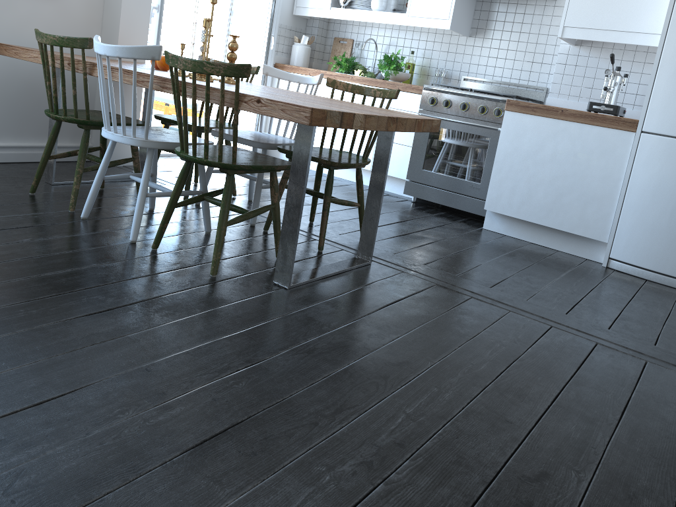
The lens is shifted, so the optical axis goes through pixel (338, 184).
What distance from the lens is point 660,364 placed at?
6.98 feet

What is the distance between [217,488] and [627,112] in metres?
3.74

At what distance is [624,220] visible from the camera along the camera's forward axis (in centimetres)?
338

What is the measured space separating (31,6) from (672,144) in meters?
3.78

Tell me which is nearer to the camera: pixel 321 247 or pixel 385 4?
pixel 321 247

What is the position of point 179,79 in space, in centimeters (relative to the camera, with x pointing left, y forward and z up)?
(65, 239, 43)

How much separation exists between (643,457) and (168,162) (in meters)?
3.70

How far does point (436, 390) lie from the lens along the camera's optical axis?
167cm

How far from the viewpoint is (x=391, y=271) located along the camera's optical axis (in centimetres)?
269

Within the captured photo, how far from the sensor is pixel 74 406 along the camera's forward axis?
1.33 m

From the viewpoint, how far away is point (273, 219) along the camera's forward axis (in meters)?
2.54

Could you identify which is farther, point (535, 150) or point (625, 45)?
point (625, 45)

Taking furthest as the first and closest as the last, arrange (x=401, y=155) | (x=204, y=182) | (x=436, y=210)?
(x=401, y=155)
(x=436, y=210)
(x=204, y=182)

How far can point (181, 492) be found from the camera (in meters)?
1.12

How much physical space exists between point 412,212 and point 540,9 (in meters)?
1.85

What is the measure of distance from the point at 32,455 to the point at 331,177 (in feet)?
6.08

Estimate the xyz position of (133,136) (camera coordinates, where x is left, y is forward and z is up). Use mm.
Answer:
(871, 2477, 201)

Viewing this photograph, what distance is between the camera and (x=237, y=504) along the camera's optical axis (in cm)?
112

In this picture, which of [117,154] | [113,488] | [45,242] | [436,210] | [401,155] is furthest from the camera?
[401,155]

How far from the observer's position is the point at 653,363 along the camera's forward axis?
2130 mm

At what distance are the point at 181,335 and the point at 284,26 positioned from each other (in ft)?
13.1

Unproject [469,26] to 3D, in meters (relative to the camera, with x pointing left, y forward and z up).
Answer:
(-1.06, 4.69, 1.27)

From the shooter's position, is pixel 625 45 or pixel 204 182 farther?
pixel 625 45
